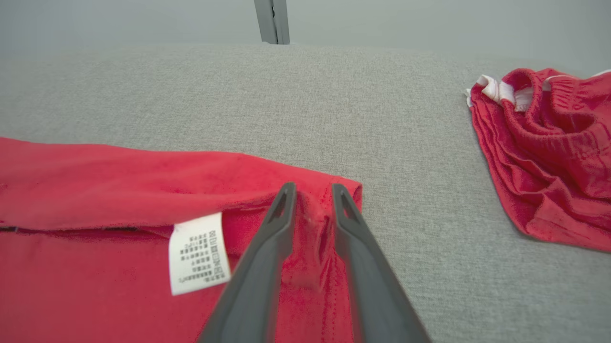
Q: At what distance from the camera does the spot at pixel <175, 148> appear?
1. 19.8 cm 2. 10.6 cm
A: 1
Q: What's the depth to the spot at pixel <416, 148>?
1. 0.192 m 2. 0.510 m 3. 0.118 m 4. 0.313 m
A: 1
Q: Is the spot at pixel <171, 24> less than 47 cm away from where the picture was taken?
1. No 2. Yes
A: 1
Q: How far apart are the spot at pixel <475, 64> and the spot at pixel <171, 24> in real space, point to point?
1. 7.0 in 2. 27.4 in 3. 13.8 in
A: 2
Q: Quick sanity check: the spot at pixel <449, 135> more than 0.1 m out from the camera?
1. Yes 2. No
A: 1
